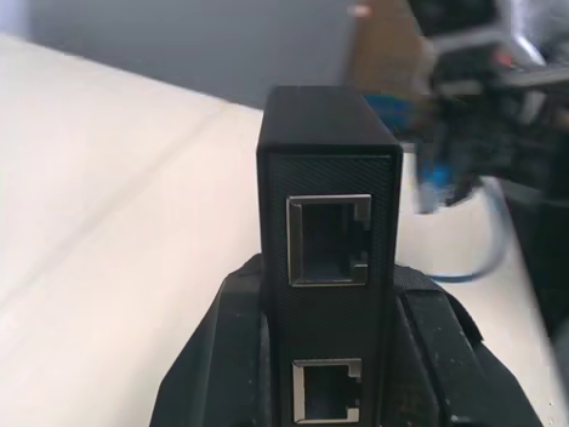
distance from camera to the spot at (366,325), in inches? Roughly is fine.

3 in

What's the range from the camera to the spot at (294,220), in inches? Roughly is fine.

3 in

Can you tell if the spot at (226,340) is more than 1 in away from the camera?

Yes

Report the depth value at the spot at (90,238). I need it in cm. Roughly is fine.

38 cm

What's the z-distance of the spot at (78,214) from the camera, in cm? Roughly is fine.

40 cm

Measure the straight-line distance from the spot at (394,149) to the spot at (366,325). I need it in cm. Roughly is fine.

3 cm

